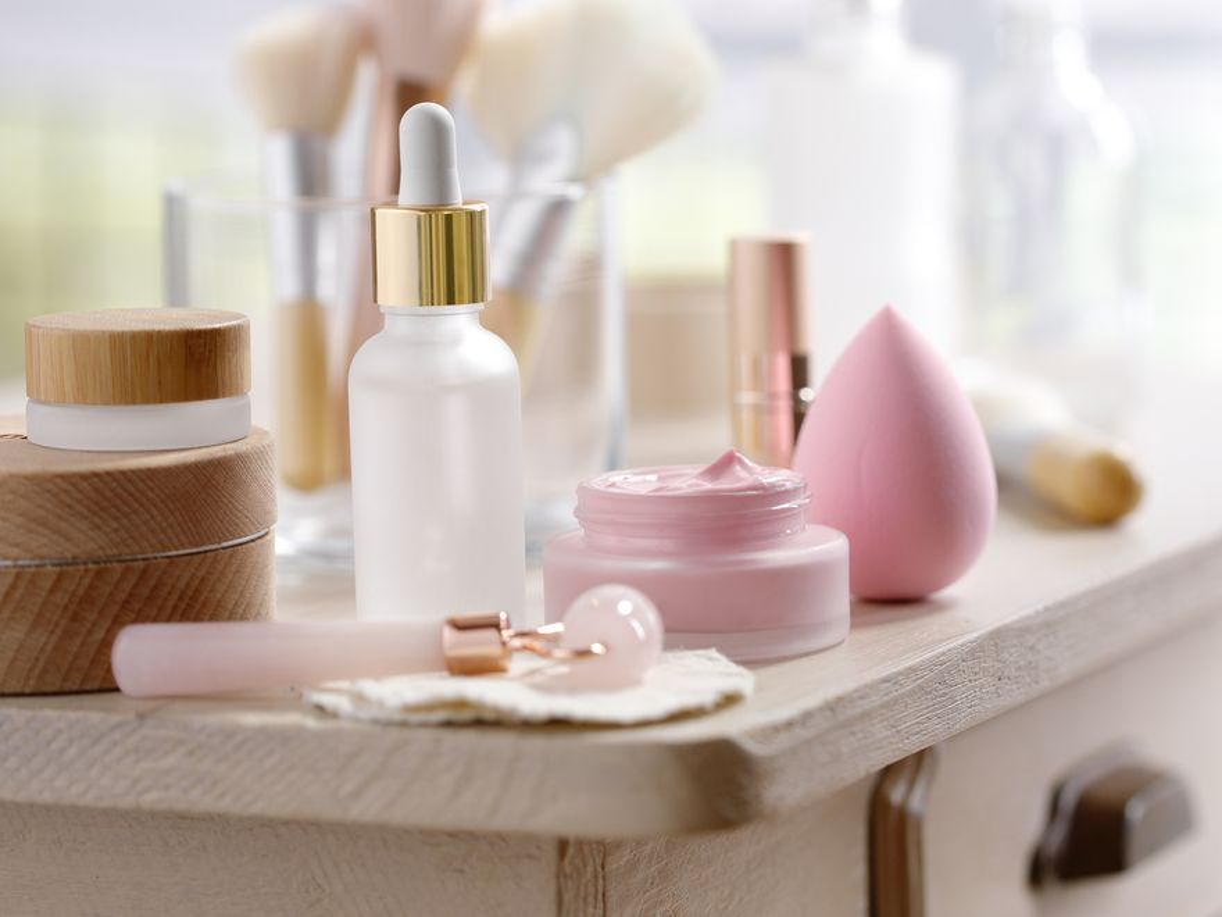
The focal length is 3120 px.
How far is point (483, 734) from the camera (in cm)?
55.0
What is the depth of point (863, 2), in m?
0.889
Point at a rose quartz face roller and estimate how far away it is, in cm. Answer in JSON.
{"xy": [389, 649], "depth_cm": 58.1}
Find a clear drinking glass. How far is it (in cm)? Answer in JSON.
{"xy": [322, 329], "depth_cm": 71.3}
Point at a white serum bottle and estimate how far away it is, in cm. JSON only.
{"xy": [436, 405], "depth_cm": 60.6}
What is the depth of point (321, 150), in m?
0.732
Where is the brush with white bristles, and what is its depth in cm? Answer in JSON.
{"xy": [411, 63], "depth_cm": 73.2}
